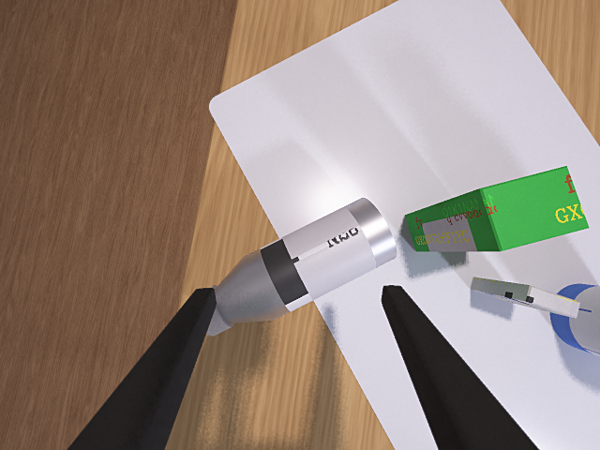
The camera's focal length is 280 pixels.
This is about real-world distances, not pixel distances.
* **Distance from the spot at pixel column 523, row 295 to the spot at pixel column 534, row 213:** 6.4 centimeters
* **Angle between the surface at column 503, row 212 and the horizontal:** 0 deg
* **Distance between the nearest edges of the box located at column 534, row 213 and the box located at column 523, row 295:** 2.9 centimeters
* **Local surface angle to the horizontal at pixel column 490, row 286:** 90 deg
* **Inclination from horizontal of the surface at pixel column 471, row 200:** 90 deg
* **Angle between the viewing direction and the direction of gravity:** 5 deg
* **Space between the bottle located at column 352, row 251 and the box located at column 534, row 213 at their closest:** 2.5 centimeters
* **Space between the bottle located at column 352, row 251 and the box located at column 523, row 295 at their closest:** 6.9 centimeters
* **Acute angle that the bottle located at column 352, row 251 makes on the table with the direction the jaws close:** 26 deg
